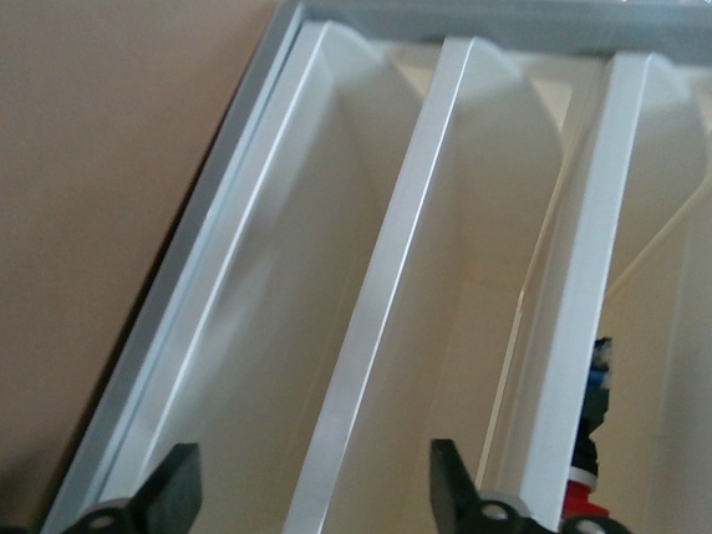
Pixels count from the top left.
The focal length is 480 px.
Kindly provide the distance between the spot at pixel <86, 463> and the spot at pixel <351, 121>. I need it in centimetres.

19.2 cm.

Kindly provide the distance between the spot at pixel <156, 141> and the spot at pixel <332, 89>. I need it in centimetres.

9.2 cm.

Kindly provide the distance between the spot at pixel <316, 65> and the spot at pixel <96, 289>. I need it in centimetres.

12.7 cm.

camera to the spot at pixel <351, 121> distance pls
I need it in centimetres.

25.2 cm.

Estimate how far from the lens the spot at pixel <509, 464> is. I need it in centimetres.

14.9 cm.

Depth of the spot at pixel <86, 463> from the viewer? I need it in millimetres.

162 mm.

